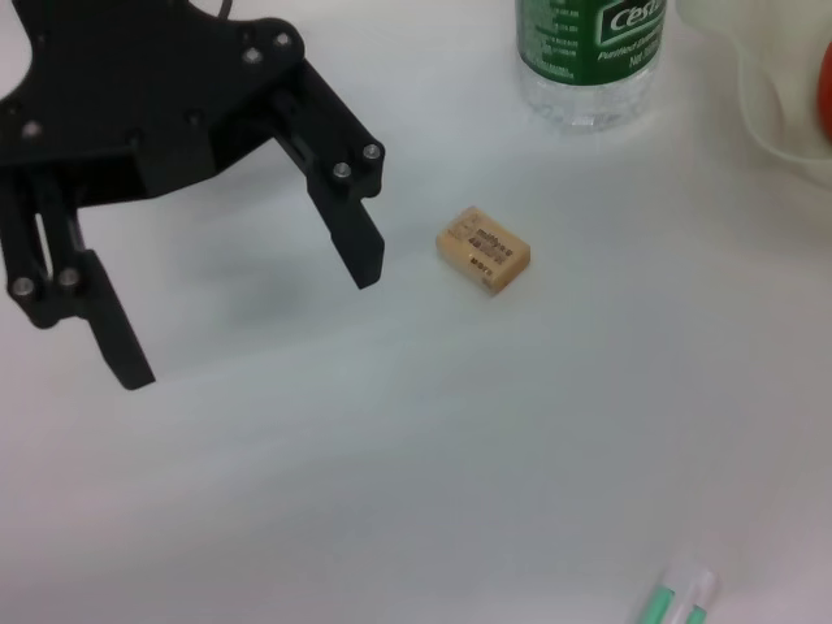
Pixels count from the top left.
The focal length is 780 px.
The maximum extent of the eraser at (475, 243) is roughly 3.4 cm.
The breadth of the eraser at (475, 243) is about 2.4 cm.
